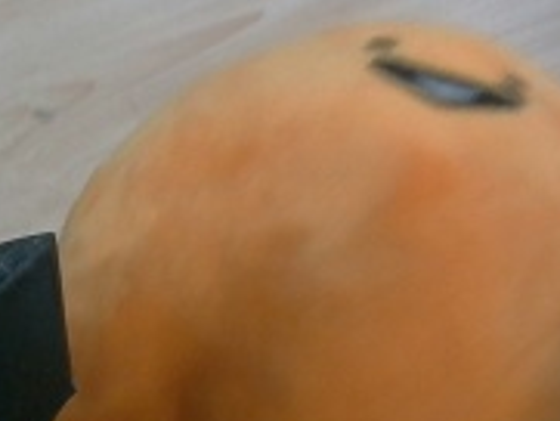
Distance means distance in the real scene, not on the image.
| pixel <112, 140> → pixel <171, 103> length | 3 centimeters |
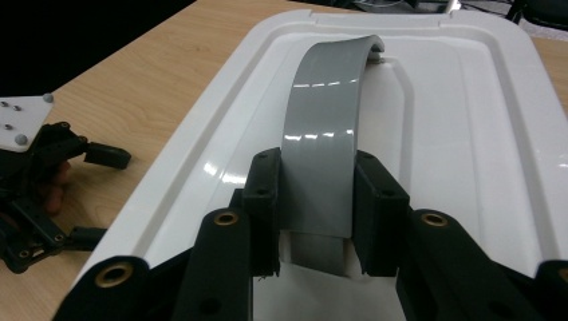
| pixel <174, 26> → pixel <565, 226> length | 60 centimeters |
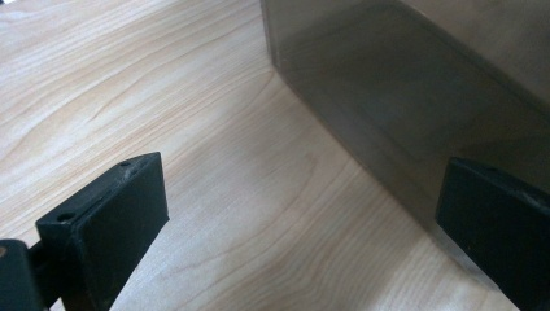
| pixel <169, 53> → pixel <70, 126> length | 8 centimeters |
